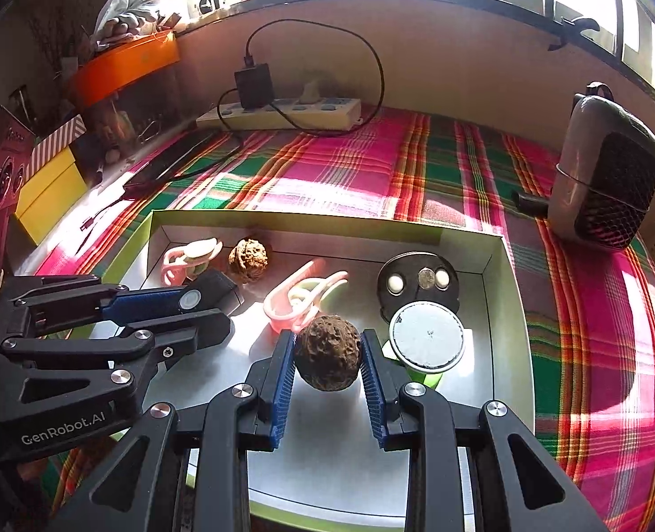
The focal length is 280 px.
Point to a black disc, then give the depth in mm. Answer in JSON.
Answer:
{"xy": [418, 282], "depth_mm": 134}

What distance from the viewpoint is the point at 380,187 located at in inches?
9.04

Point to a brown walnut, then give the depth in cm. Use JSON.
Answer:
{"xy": [328, 356], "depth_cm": 9.9}

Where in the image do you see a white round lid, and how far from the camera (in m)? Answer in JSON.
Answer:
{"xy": [426, 335], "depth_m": 0.105}

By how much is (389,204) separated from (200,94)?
50.9cm

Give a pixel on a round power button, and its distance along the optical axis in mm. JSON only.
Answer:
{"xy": [190, 300], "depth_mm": 129}

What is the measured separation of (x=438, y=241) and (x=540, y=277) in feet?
0.312

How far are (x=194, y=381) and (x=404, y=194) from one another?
20.8 cm

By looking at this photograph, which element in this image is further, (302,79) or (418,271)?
(302,79)

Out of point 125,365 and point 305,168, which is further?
point 305,168

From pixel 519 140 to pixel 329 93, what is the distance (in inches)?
12.43

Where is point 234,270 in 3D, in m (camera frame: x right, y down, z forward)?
(-0.054, 0.003, 0.155)

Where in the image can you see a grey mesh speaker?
(607, 184)

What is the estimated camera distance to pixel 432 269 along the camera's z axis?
0.446 feet

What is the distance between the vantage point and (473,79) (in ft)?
0.960

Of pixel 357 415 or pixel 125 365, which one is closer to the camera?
pixel 125 365

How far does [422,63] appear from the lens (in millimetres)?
309

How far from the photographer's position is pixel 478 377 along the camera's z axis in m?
0.119

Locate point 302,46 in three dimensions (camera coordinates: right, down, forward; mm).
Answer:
(-40, -360, 342)

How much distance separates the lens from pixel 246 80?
318 millimetres

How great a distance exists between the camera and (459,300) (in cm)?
14.9

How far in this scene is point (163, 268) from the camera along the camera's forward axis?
0.156 meters
